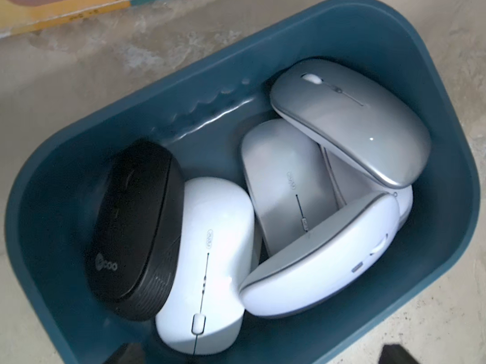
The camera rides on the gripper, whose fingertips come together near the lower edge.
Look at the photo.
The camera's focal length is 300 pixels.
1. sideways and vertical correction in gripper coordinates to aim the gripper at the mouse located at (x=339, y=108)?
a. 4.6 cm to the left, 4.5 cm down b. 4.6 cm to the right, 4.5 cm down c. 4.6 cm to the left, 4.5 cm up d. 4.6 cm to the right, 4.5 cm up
d. 4.6 cm to the right, 4.5 cm up
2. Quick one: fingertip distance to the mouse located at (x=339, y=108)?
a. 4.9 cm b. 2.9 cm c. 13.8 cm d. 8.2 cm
c. 13.8 cm
